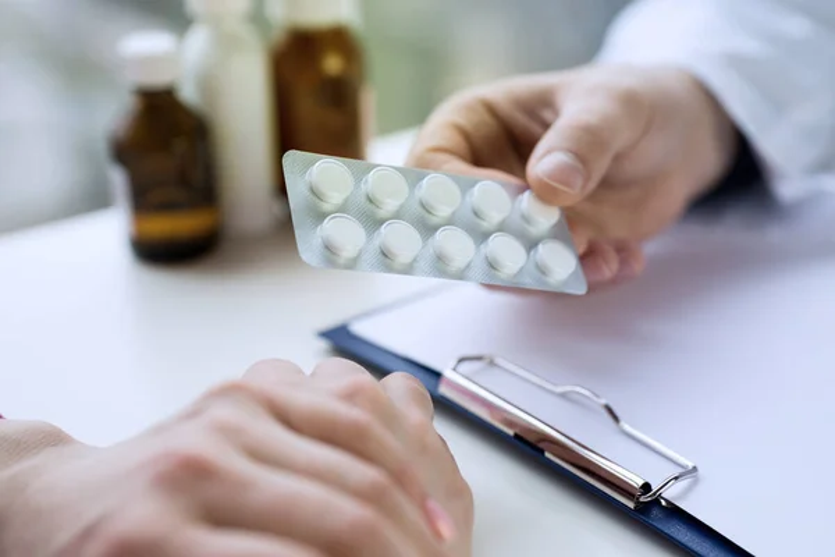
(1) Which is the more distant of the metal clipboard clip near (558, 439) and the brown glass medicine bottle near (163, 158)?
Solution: the brown glass medicine bottle
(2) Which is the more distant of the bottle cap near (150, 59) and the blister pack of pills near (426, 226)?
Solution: the bottle cap
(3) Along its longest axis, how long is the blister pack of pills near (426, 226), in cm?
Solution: 9.8cm
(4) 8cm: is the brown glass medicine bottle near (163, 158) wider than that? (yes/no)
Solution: no
